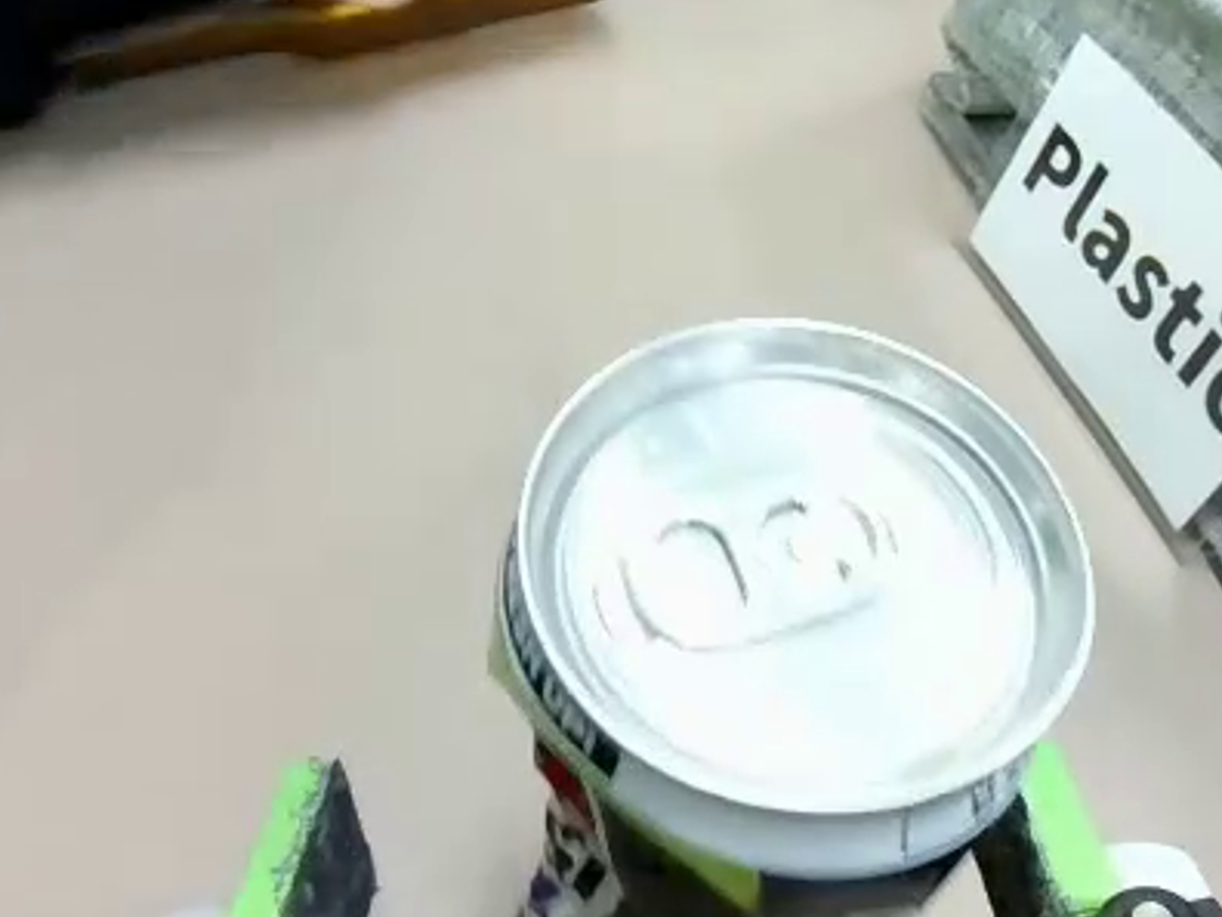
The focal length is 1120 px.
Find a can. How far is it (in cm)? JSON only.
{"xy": [791, 631], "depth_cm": 9.5}
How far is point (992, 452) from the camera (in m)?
0.106
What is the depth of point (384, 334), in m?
0.293
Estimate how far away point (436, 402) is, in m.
0.280
